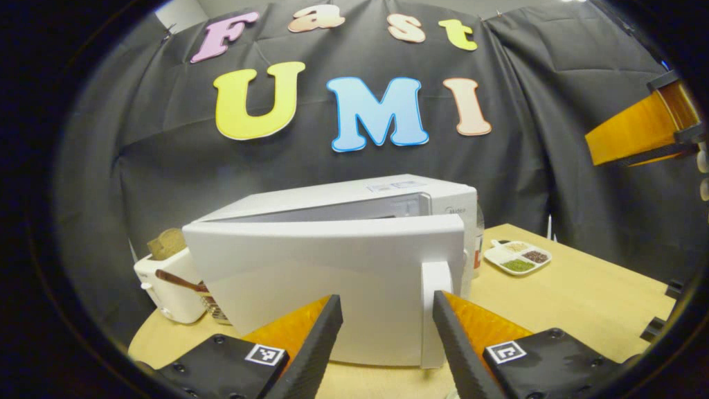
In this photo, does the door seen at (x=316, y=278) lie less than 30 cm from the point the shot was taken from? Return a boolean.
True

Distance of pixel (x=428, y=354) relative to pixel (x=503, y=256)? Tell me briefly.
About 47.4 cm, straight-line.

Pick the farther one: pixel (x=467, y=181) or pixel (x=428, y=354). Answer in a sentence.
It's pixel (x=467, y=181).

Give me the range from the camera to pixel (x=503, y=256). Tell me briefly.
Close to 47.5 cm.

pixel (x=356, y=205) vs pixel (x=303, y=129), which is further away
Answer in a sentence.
Pixel (x=303, y=129) sits farther back.

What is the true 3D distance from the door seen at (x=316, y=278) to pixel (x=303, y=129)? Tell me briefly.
Straight line: 64.0 cm.

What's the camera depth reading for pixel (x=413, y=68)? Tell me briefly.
Roughly 76.6 cm.

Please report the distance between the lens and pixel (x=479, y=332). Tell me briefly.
Close to 7.7 cm.

